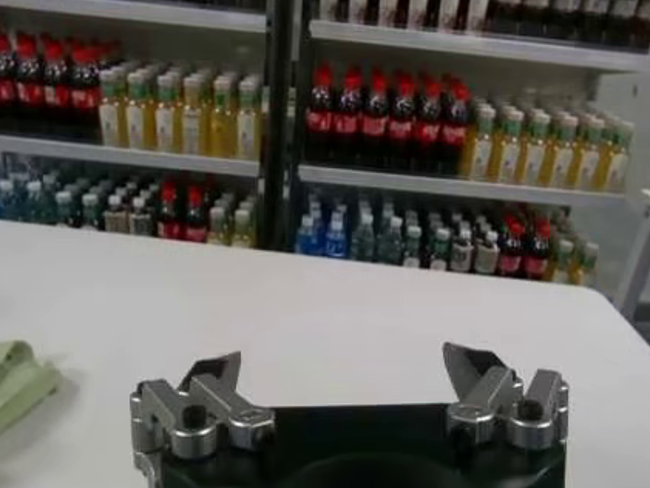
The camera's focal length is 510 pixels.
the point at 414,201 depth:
1.6 meters.
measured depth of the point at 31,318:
0.5 meters.
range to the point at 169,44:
1.5 meters.
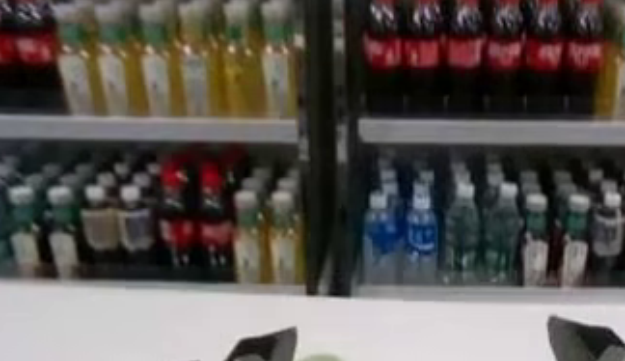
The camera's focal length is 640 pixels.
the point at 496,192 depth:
1.2 meters.
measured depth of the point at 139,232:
1.3 meters.
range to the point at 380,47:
1.1 meters.
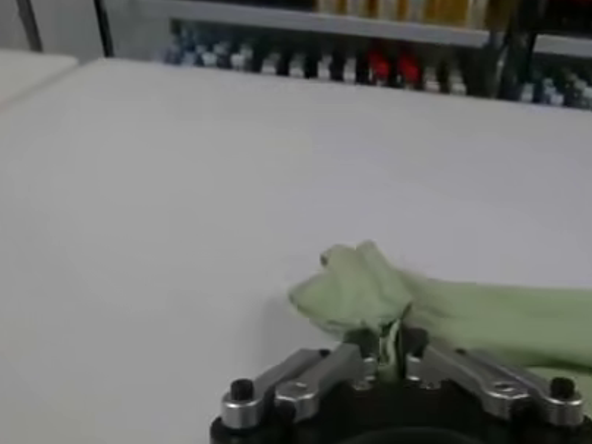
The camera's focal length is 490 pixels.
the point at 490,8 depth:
1.1 meters.
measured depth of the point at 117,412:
0.2 meters.
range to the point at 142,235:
0.3 meters.
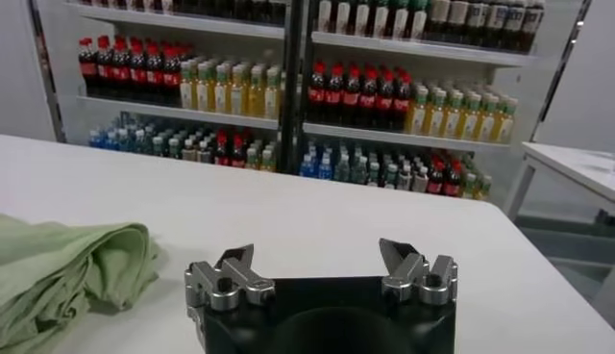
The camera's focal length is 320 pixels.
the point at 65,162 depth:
0.6 meters.
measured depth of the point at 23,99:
2.1 meters.
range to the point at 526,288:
0.4 meters.
